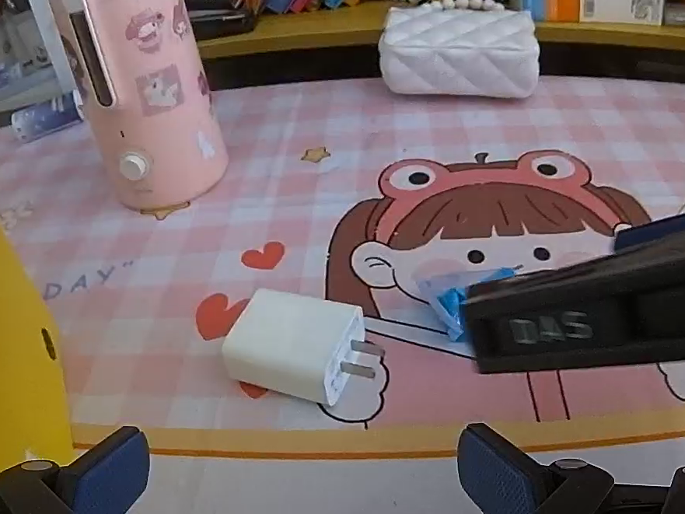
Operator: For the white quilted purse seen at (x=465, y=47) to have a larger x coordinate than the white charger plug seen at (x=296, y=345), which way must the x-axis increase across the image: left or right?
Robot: right
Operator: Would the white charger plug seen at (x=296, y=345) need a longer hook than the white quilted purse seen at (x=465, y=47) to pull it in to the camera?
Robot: no
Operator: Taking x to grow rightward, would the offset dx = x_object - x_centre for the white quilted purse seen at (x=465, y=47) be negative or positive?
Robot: positive
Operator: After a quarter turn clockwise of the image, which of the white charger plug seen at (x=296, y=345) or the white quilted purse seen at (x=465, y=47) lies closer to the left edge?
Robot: the white charger plug
